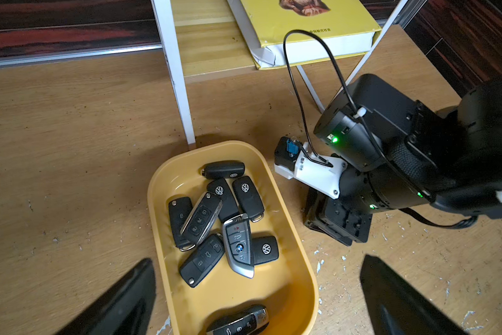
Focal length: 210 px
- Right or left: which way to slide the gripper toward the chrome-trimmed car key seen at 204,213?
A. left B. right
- A. left
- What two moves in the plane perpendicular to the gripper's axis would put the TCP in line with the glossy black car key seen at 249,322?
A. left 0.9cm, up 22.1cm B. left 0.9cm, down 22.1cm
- B. left 0.9cm, down 22.1cm
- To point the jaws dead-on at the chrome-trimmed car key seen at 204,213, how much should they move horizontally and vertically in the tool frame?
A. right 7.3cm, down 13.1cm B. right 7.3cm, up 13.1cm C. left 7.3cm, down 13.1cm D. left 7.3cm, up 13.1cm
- C. left 7.3cm, down 13.1cm
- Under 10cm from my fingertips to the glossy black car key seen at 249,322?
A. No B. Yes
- A. No
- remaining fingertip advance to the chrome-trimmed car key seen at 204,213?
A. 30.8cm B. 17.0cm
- B. 17.0cm
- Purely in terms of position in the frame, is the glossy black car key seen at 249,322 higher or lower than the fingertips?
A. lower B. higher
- A. lower
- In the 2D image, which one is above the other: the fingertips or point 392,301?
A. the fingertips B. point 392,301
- A. the fingertips
